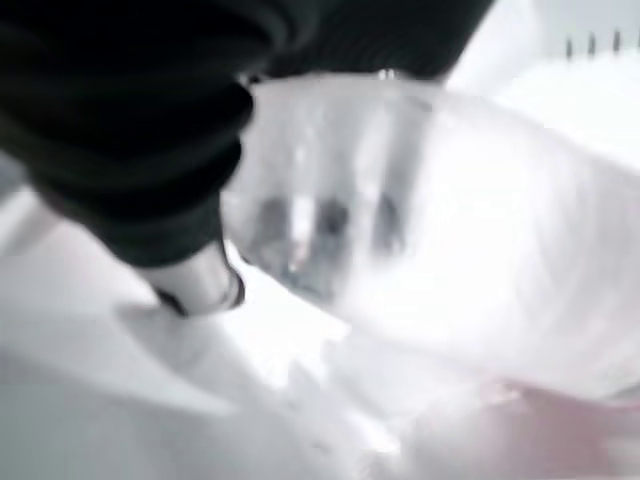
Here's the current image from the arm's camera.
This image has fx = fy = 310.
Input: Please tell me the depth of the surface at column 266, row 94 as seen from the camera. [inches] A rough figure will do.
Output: 4in
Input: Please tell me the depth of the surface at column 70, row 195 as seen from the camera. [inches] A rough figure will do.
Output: 3in
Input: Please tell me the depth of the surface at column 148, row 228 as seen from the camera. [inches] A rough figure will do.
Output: 3in
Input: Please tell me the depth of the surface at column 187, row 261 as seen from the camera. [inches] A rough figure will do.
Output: 4in
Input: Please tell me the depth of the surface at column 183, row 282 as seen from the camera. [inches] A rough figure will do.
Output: 4in
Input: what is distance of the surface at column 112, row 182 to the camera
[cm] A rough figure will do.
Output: 6cm
